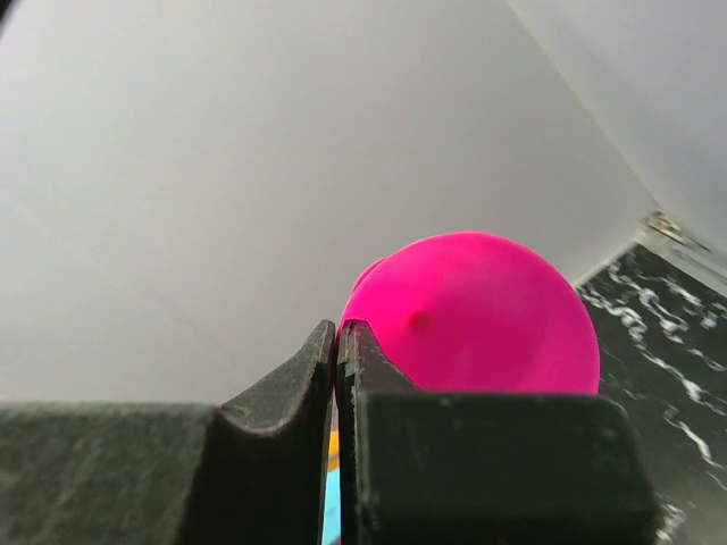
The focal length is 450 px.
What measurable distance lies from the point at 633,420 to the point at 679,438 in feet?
0.191

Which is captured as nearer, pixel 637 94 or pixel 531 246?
pixel 637 94

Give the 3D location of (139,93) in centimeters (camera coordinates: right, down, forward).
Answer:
(-37.0, -30.1, 72.7)

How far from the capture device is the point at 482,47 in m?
0.676

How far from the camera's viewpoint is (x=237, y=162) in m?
0.767

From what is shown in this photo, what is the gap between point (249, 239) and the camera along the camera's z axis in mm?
820

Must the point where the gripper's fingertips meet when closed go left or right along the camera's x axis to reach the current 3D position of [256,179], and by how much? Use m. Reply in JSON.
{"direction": "left", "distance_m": 0.180}

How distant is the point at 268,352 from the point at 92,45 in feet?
2.002

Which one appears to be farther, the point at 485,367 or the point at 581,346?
the point at 485,367

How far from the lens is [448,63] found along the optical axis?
2.259 ft

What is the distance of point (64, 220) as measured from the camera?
812 mm

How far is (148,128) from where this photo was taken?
0.748 metres

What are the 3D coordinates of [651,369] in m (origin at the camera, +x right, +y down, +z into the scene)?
(0.375, 0.121, 0.578)

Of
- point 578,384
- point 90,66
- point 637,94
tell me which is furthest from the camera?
point 90,66

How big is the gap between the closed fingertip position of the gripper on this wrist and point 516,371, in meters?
0.068

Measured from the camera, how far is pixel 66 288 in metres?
0.865

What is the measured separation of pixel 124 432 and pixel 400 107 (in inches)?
29.44

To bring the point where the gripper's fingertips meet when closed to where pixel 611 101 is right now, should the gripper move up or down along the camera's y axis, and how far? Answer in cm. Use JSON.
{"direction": "up", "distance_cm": 24.0}

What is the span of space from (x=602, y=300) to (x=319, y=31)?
2.033 ft

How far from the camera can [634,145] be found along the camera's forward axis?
2.057 feet

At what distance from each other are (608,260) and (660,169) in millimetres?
216

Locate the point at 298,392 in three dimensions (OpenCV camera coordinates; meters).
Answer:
(-0.012, 0.021, 0.083)

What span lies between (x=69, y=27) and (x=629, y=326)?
38.22 inches

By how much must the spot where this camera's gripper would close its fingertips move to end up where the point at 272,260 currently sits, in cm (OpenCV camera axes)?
(-16.4, -4.7, 68.5)

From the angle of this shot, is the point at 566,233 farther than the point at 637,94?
Yes

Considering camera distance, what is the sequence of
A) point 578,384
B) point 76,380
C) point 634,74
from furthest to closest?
point 76,380, point 634,74, point 578,384

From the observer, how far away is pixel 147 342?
909mm
